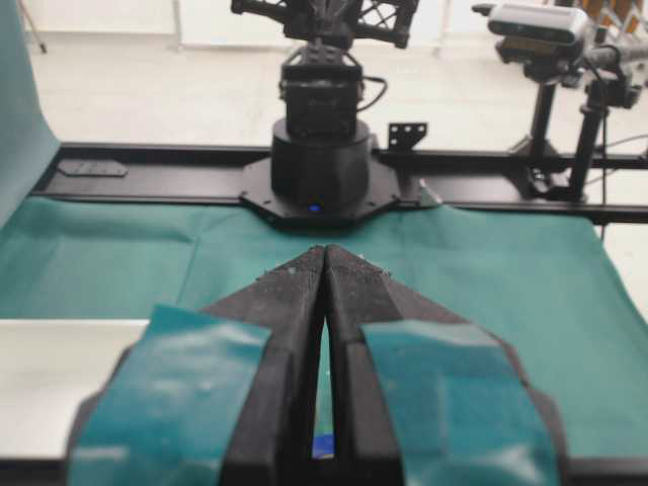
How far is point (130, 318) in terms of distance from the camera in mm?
118

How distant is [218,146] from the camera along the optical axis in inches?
39.05

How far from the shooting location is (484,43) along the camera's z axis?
448.7 cm

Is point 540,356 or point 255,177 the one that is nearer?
point 540,356

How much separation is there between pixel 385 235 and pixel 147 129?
101.18 inches

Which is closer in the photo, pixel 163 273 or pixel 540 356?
pixel 540 356

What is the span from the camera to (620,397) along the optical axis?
0.092 metres

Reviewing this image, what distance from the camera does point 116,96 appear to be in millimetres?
3554

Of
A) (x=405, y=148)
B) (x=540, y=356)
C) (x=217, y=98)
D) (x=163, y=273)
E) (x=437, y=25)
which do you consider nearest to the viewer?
(x=540, y=356)

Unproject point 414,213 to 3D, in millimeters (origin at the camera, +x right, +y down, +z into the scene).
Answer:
(129, -33, 821)

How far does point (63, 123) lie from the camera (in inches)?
125.18

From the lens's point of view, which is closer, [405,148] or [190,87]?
[405,148]

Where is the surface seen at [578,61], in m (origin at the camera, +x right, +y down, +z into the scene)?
(0.261, -0.174, 0.630)

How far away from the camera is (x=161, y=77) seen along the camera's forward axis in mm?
3892

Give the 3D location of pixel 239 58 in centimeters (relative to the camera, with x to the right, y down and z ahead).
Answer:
(-49.2, -121.0, 431.7)

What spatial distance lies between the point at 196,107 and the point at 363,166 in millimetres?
2738

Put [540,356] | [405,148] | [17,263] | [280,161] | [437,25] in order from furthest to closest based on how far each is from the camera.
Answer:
[437,25], [405,148], [280,161], [17,263], [540,356]

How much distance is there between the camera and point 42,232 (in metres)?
0.779

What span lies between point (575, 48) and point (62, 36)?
15.758 feet

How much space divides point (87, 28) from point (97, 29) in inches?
2.84

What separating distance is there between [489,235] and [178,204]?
0.394 metres

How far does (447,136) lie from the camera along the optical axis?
2.999m

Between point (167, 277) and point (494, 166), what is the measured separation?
88.8 cm
